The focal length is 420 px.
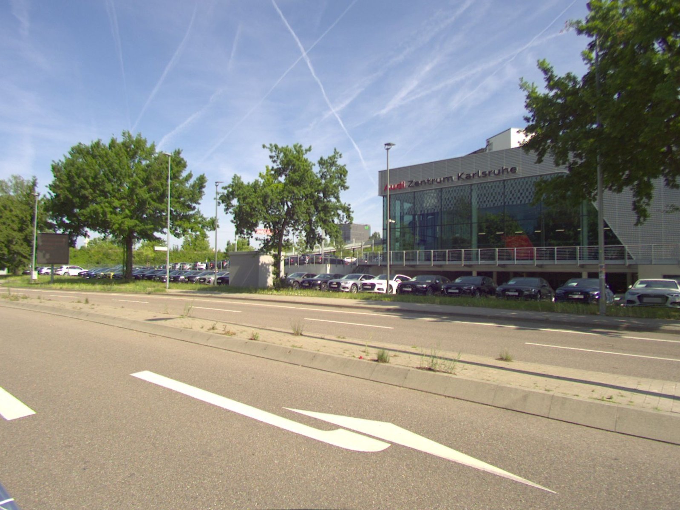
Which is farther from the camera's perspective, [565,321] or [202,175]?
[202,175]

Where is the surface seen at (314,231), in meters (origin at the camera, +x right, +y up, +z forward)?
(-1.50, 1.34, 24.56)

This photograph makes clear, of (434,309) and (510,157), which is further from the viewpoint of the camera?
(510,157)

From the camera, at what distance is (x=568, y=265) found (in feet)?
109

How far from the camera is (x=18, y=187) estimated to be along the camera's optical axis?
2576 inches

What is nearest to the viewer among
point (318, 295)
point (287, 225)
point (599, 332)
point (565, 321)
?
point (599, 332)

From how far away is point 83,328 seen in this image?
928 centimetres

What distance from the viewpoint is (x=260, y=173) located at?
78.0 feet

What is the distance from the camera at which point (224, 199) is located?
77.6 feet

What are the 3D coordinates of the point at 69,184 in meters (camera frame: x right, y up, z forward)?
(-22.83, 5.74, 34.03)

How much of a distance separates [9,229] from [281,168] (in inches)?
2187

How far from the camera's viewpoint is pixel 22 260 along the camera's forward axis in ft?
175

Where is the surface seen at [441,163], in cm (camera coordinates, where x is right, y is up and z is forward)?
(919, 809, 3949)

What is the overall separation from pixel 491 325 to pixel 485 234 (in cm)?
4339

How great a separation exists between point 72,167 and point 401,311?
3125 cm

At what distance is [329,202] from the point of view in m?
24.0

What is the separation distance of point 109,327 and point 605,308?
1482cm

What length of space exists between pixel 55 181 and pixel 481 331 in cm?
3825

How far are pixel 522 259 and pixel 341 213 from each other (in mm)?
16283

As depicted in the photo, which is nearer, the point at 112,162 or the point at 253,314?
the point at 253,314

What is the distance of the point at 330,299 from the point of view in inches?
846

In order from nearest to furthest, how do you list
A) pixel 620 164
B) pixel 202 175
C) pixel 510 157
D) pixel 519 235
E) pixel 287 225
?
pixel 620 164 < pixel 287 225 < pixel 510 157 < pixel 202 175 < pixel 519 235

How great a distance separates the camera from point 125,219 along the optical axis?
3590cm
